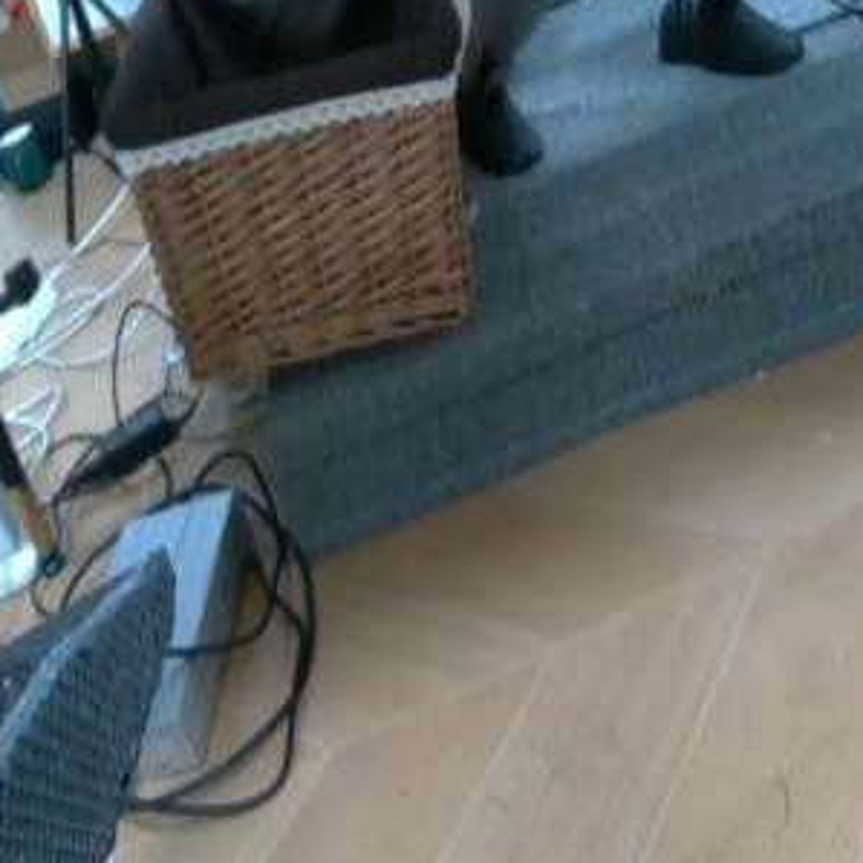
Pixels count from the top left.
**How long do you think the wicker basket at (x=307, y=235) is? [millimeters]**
~285 mm

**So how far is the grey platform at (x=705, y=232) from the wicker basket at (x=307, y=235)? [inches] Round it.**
~15 in

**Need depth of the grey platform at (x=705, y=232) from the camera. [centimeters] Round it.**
~91 cm

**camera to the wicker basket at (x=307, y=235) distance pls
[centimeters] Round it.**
~86 cm

